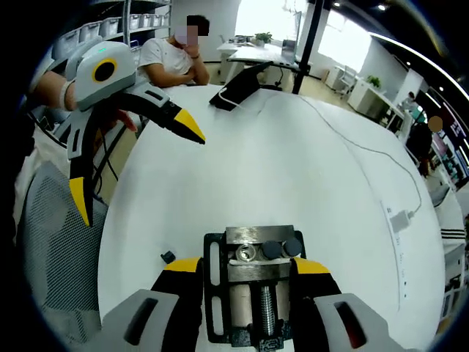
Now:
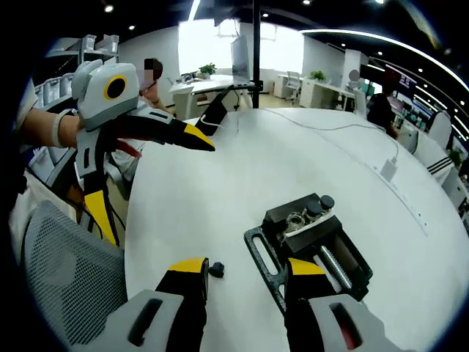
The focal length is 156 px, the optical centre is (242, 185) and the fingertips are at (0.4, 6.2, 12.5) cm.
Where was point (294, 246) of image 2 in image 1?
[236, 275]
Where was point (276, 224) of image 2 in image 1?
[228, 245]
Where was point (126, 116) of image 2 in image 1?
[121, 94]
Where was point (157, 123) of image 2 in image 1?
[150, 104]
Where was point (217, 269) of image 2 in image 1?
[168, 258]
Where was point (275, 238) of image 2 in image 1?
[226, 255]
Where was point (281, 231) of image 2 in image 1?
[234, 251]
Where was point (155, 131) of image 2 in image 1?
[148, 115]
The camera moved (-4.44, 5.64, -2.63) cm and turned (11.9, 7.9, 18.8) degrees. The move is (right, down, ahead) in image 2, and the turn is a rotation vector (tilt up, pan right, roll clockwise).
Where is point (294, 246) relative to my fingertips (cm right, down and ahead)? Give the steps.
In image 1: (236, 275)
Lens distortion: too large to triangulate
Depth ≈ 14.4 cm
Right of the camera ≈ 5.4 cm
Down from the camera ≈ 6.2 cm
Offset = (right, down, depth) - fingertips = (5.4, 6.2, 14.4) - (0.4, 6.2, 12.5) = (5.0, 0.0, 1.9) cm
Between the fingers? no
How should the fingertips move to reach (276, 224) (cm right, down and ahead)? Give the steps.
In image 1: (228, 245)
Lens distortion: small
Without the rotation = (228, 245) rotated by (-11.9, -7.9, -18.8) degrees = (232, 292)
Parallax in y = 292 - 224 = 68 px
Pixels from centre = 292 - 185 = 107 px
Depth = (focal length · move down - pixels from centre · move ahead) / parallax = (156 · 5.64 - 107 · (-2.63)) / 68 = (879.84 - (-281.41)) / 68 = 1161.25 / 68 = 17.1 cm
Right of the camera ≈ 3.9 cm
Down from the camera ≈ 4.4 cm
Offset = (right, down, depth) - fingertips = (3.9, 4.4, 17.1) - (0.4, 6.2, 12.5) = (3.5, -1.8, 4.6) cm
Between the fingers? no
